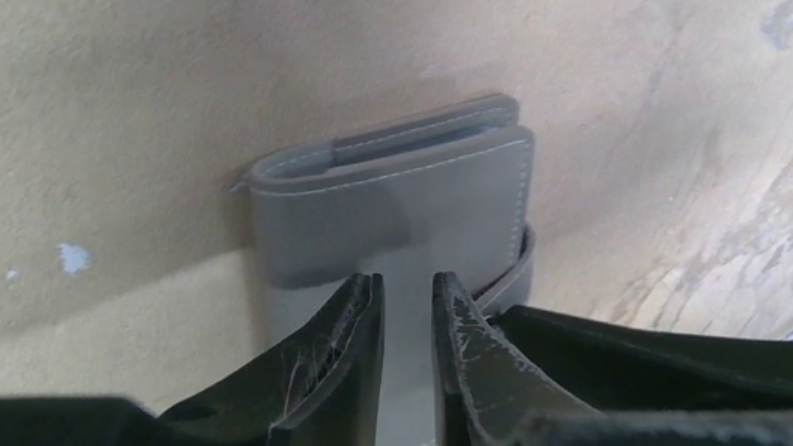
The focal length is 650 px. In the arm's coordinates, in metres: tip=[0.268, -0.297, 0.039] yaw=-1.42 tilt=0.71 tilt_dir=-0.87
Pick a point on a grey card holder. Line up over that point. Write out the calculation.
Grey card holder: at (392, 200)
Where the gripper would land: (377, 260)
Offset right in the image ~ 0.004 m
Offset up in the image ~ 0.016 m
Image right, in the arm's axes = (cos(yaw), sin(yaw)) = (cos(-1.42), sin(-1.42)) = (0.150, -0.989)
Image up, in the arm's axes = (-sin(yaw), cos(yaw)) = (0.989, 0.150)
Move = offset right * image right + offset up * image up = 0.004 * (0.150, -0.989) + 0.016 * (0.989, 0.150) = (0.016, -0.002) m
New position = tip + move = (0.268, -0.297) + (0.016, -0.002) = (0.284, -0.299) m
Length of the move = sqrt(0.016**2 + (-0.002)**2) = 0.016 m
Lined up before the move (within 0.02 m)? 0.016 < 0.02, so yes
